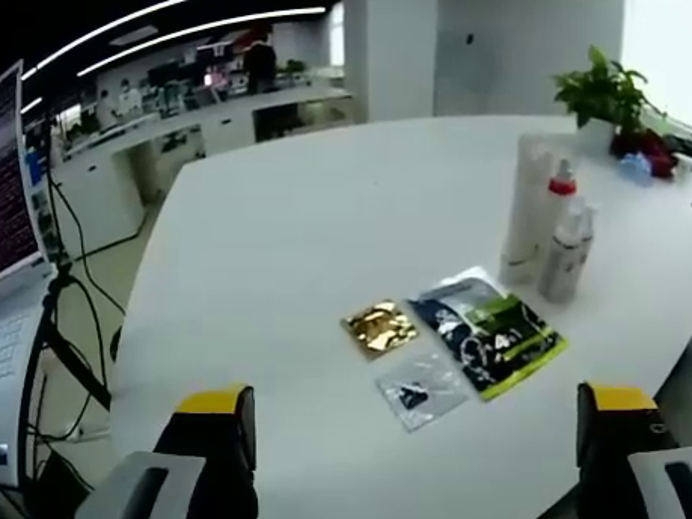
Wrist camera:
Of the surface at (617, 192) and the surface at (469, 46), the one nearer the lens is the surface at (617, 192).
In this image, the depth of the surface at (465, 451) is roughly 21 centimeters.
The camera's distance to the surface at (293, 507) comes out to 19 centimeters.
